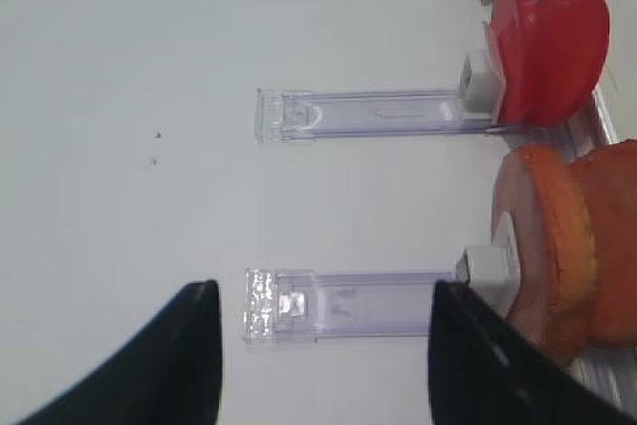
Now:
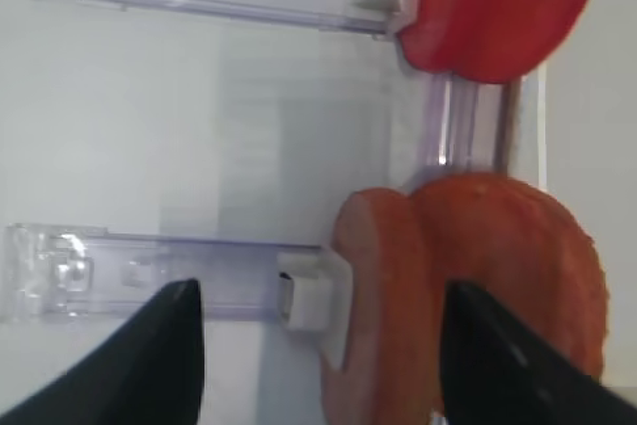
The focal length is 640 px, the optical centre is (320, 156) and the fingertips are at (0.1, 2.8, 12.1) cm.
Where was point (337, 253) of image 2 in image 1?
[499, 218]
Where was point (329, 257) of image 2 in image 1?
[493, 239]
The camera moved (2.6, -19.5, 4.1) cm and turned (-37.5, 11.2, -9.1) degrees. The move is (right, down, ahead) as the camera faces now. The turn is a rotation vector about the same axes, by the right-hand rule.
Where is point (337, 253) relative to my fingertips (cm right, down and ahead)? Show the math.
Match in image 1: (499, 218)
Lens distortion: small
Without the rotation = (499, 218) rotated by (37.5, -11.2, 9.1) degrees = (406, -213)
Disparity in y = -213 - 253 = -466 px
Pixels from centre = -213 - 156 = -369 px
Depth = (focal length * move down - pixels from centre * move ahead) / disparity = (640 * (-19.5) - (-369) * 4.1) / (-466) = (-12480 - (-1512.9)) / (-466) = -10967.1 / (-466) = 23.5 cm
Right of the camera = (x - centre x) * depth / focal length = (337 - 320) * 23.5 / 640 = 0.6 cm
Down from the camera = (y - centre y) * depth / focal length = (253 - 156) * 23.5 / 640 = 3.6 cm
Offset = (right, down, depth) - fingertips = (0.6, 3.6, 23.5) - (0.1, 2.8, 12.1) = (0.5, 0.8, 11.4) cm
Is that point where the fingertips would close? no
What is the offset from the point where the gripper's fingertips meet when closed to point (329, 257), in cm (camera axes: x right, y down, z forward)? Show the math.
Match in image 1: (493, 239)
Lens distortion: small
Without the rotation = (493, 239) rotated by (37.5, -11.2, 9.1) degrees = (394, -189)
Disparity in y = -189 - 257 = -446 px
Pixels from centre = -189 - 156 = -345 px
Depth = (focal length * move down - pixels from centre * move ahead) / disparity = (640 * (-19.5) - (-345) * 4.1) / (-446) = (-12480 - (-1414.5)) / (-446) = -11065.5 / (-446) = 24.8 cm
Right of the camera = (x - centre x) * depth / focal length = (329 - 320) * 24.8 / 640 = 0.3 cm
Down from the camera = (y - centre y) * depth / focal length = (257 - 156) * 24.8 / 640 = 3.9 cm
Offset = (right, down, depth) - fingertips = (0.3, 3.9, 24.8) - (0.1, 2.8, 12.1) = (0.2, 1.1, 12.7) cm
Is that point where the fingertips would close? no
